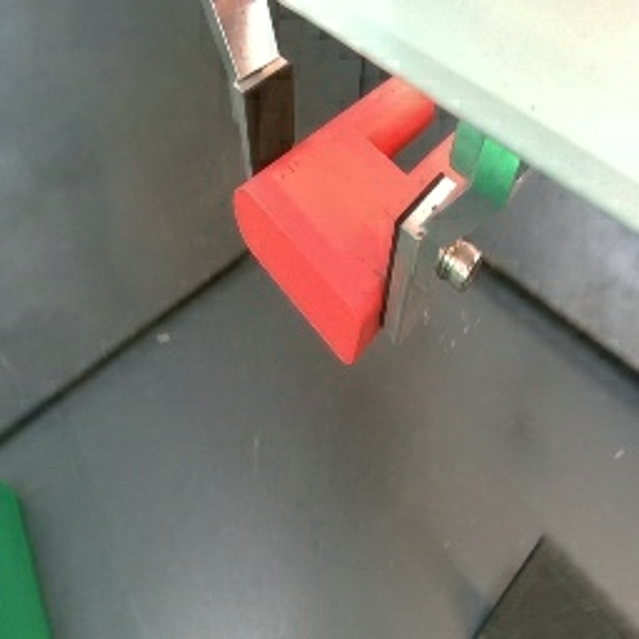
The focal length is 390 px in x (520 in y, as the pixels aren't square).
<question>Estimate how far the spot at (248, 590) lies from the spot at (63, 66) in the physical scene. A rough figure will do.</question>
<answer>0.23 m</answer>
<question>Distance of the spot at (128, 587) from the lens? A rough figure will do.</question>
<answer>0.17 m</answer>
<question>The spot at (238, 21) or the spot at (505, 515), which one's closer?</question>
<answer>the spot at (238, 21)</answer>
<question>Find the distance between the spot at (63, 66) and the camera. A rough figure will do.</question>
<answer>0.21 m</answer>
